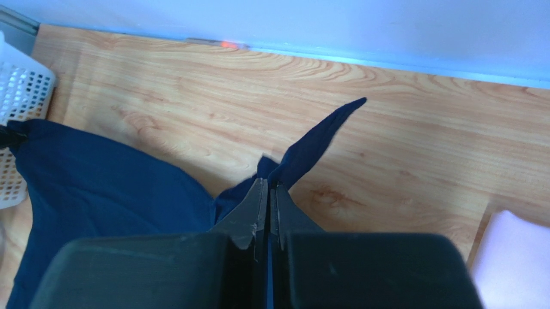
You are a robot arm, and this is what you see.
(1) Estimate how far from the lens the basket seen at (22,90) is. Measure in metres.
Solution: 0.502 metres
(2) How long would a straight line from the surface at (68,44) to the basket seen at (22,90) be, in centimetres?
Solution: 13.3 centimetres
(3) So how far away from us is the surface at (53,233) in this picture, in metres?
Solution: 0.479 metres
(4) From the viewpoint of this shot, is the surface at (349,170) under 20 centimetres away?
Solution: no
